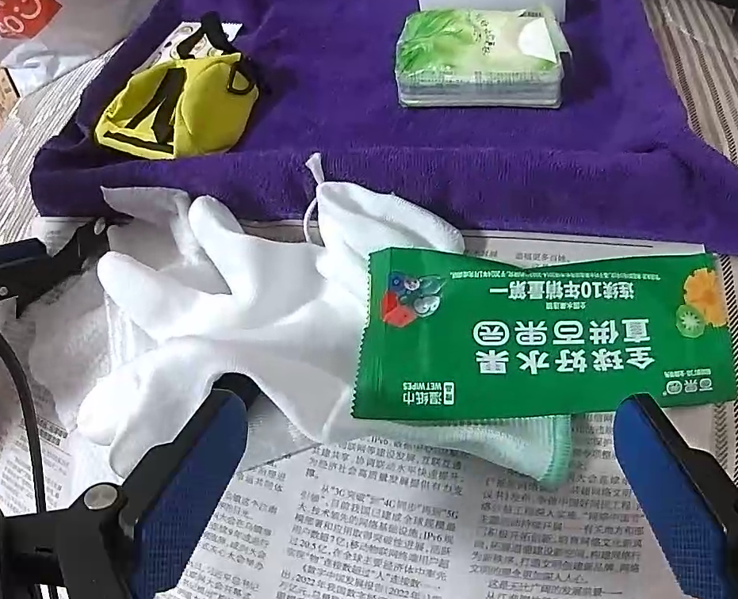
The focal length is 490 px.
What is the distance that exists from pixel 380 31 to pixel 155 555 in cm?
27.4

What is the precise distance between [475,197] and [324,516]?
0.119m

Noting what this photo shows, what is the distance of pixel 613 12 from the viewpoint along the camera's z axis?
19.1cm

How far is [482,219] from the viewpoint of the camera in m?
0.172

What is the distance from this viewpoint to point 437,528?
0.449 ft

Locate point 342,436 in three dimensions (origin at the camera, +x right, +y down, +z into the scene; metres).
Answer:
(-0.009, 0.041, 0.141)

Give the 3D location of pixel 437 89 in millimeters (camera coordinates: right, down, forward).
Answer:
(29, -93, 200)

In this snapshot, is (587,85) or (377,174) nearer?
(377,174)

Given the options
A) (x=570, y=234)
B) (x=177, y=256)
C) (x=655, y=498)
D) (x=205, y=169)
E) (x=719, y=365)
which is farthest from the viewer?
(x=177, y=256)

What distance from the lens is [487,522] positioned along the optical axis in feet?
0.438

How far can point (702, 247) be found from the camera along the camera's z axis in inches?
5.81

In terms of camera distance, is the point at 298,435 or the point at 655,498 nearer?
the point at 655,498

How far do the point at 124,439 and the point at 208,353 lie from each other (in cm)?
4.7

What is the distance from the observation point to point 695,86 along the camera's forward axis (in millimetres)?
189

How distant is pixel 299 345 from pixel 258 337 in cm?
1.4

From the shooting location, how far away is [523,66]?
18.0 cm

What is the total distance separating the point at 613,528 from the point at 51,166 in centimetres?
32.8

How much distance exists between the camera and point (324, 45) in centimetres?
26.1

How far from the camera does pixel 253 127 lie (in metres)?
0.241

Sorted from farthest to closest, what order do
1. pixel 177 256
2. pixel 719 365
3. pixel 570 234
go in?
1. pixel 177 256
2. pixel 570 234
3. pixel 719 365

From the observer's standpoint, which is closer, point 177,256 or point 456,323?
point 456,323

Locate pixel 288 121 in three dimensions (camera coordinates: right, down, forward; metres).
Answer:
(-0.043, -0.090, 0.235)

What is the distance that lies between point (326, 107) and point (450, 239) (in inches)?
4.50
